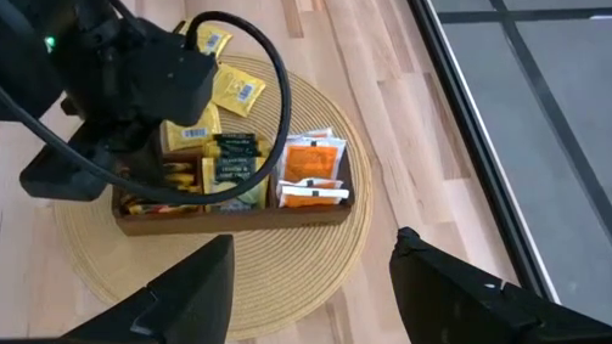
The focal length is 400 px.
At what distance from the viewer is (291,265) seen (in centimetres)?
43.4

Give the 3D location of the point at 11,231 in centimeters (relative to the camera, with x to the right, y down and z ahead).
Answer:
(-31.4, 6.3, 39.9)

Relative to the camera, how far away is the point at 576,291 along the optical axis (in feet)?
4.746

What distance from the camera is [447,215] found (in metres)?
0.498

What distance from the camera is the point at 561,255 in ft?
4.921

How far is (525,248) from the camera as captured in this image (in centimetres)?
48.1

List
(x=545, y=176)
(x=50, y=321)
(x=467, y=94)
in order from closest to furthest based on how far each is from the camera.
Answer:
(x=50, y=321) → (x=467, y=94) → (x=545, y=176)

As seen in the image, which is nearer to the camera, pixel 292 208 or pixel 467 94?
pixel 292 208

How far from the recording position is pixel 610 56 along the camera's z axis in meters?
2.035

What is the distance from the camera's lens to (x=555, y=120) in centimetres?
179.3

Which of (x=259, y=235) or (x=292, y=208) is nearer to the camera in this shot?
(x=292, y=208)

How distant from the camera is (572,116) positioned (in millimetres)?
1821

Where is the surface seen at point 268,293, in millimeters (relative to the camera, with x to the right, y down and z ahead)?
(-41, 130, 416)

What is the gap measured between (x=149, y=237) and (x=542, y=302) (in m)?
0.412

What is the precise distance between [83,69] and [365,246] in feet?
1.097

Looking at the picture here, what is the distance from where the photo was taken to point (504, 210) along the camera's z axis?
19.64 inches

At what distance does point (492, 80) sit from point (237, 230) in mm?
1727

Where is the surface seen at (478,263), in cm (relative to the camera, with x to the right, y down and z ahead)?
(20.3, 10.8, 47.6)

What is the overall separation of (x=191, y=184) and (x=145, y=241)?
3.32 inches

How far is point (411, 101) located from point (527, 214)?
123.5 centimetres

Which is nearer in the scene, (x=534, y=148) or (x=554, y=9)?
(x=534, y=148)

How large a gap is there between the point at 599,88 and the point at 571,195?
63.8 cm

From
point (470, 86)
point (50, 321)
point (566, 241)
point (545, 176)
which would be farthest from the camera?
point (470, 86)
